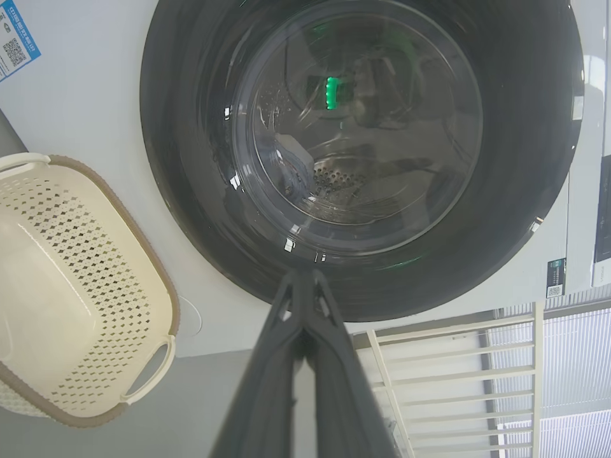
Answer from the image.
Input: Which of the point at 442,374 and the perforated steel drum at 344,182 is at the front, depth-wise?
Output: Going with the perforated steel drum at 344,182.
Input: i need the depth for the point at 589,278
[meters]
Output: I'd say 0.412 m.
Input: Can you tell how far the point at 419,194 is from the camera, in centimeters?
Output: That's 39.6 cm.
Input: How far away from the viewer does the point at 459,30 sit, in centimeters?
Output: Roughly 31.1 cm.
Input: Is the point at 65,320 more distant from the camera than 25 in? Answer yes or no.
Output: No.
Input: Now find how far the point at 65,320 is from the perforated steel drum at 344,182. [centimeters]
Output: roughly 46.2 cm
